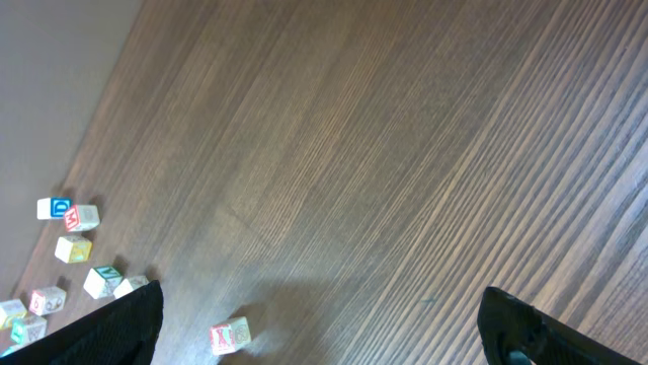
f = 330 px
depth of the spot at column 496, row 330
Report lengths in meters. Roughly 0.086 m
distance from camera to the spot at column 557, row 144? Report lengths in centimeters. Roughly 28.0 cm
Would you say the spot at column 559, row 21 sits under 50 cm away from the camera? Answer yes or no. Yes
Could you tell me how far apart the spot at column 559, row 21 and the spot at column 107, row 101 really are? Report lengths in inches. Roughly 22.9 in
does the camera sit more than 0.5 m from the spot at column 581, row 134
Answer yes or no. No
